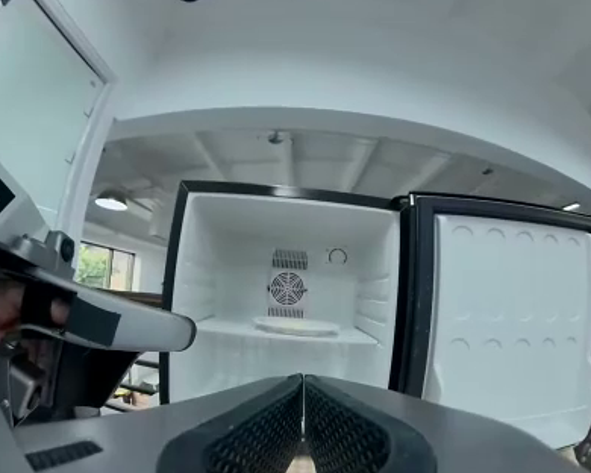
Query: I want the one farther from the camera, the spot at pixel 382,155 or the spot at pixel 123,323.
Result: The spot at pixel 382,155.
Query: Give the depth of the plate relative to the camera.
Result: ~390 millimetres.
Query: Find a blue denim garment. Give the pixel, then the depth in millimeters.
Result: Not visible.
